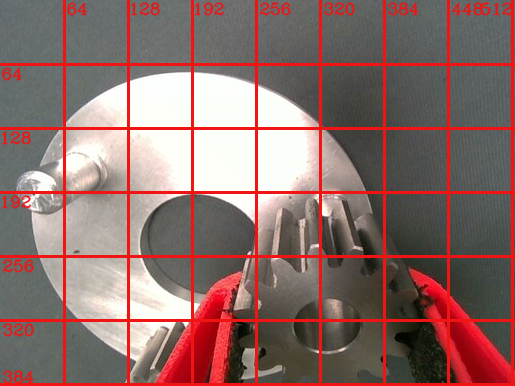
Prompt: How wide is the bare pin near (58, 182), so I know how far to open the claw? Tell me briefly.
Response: The bare pin near (58, 182) has a width of 1.4 cm.

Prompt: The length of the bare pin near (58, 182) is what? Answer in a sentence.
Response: The estimated length of the bare pin near (58, 182) is 2.7 cm.

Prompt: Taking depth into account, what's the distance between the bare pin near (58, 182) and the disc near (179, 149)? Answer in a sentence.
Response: Taking depth into account, the bare pin near (58, 182) and the disc near (179, 149) are 3.7 cm apart.

